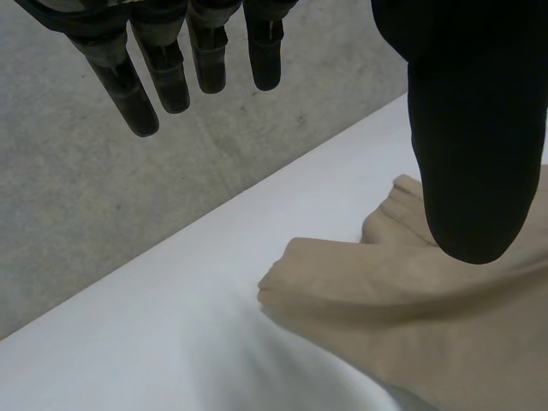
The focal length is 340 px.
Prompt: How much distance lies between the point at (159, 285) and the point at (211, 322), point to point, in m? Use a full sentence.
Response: The actual distance between the point at (159, 285) and the point at (211, 322) is close to 0.166m.

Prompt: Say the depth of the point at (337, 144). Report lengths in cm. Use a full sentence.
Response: The z-distance from the camera to the point at (337, 144) is 73.6cm.

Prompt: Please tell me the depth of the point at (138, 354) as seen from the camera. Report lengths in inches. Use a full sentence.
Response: From where the picture was taken, the point at (138, 354) is about 15.3in away.

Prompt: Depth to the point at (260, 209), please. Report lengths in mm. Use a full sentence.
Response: The point at (260, 209) lies at roughly 611mm from the camera.

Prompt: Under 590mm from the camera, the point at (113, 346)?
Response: yes

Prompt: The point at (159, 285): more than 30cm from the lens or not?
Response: yes

